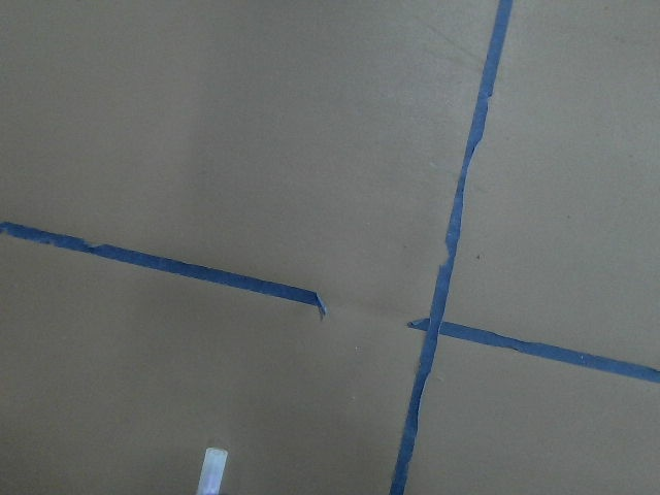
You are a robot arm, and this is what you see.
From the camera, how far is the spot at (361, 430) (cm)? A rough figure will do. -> Approximately 35 centimeters
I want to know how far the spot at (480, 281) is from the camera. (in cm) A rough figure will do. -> Approximately 36 centimeters
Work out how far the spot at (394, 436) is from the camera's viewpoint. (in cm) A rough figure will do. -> Approximately 35 centimeters
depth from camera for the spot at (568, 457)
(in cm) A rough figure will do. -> Approximately 35 centimeters
